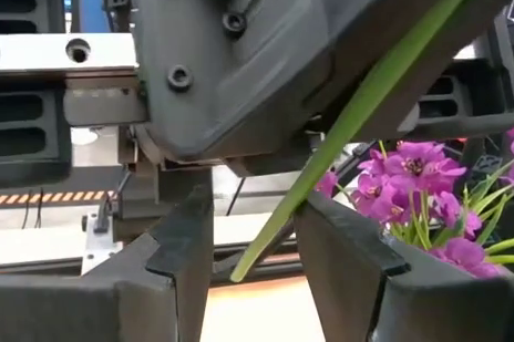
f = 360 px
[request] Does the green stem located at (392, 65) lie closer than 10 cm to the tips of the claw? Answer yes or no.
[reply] yes
